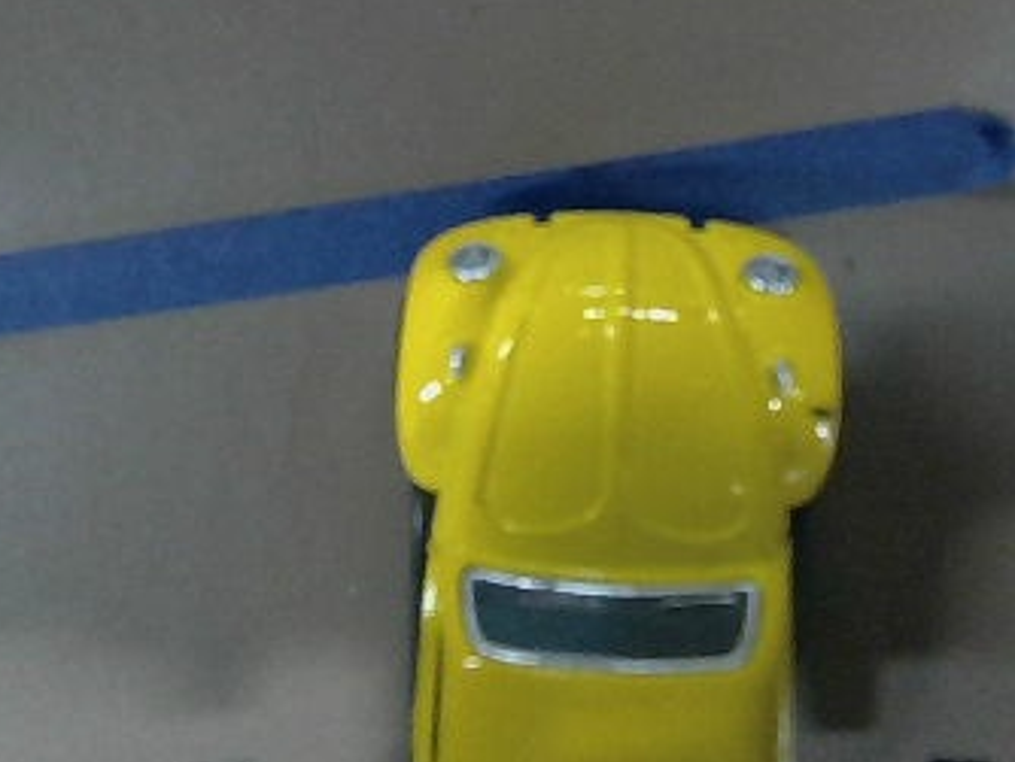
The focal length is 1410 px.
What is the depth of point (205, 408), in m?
0.180
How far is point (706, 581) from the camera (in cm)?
14.7
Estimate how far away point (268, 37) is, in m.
0.171
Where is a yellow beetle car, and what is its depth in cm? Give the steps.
Location: (618, 377)
Edge pixels: (420, 620), (791, 620)
Span in the image = 791 − 420 = 371 px
Physical span ≈ 4.0 cm
Distance = focal length × physical span ÷ span in the image = 1410 × 4.0 ÷ 371 = 15.2 cm
